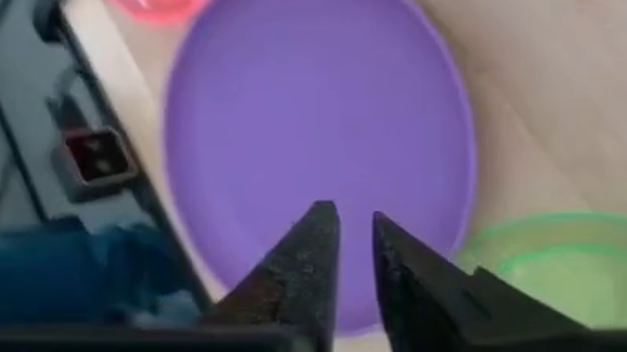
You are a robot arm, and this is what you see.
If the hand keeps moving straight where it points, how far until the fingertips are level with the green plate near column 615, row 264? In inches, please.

about 3.2 inches

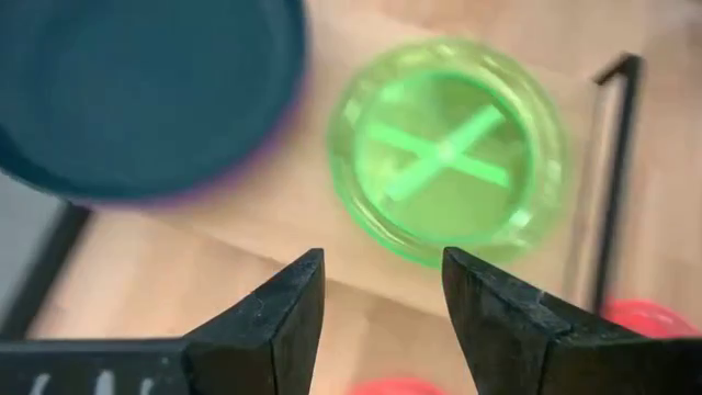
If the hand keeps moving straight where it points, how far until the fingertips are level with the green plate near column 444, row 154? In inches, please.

about 5.5 inches

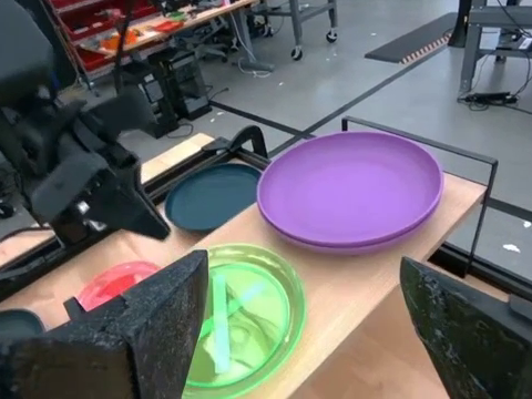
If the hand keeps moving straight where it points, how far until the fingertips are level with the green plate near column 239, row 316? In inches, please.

about 6.8 inches

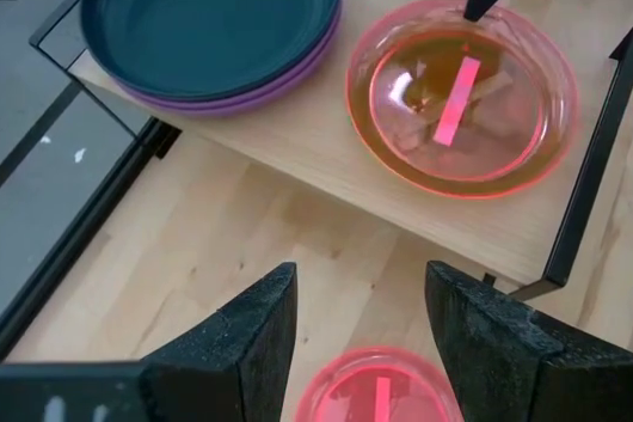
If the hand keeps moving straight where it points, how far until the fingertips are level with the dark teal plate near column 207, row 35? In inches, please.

about 8.7 inches

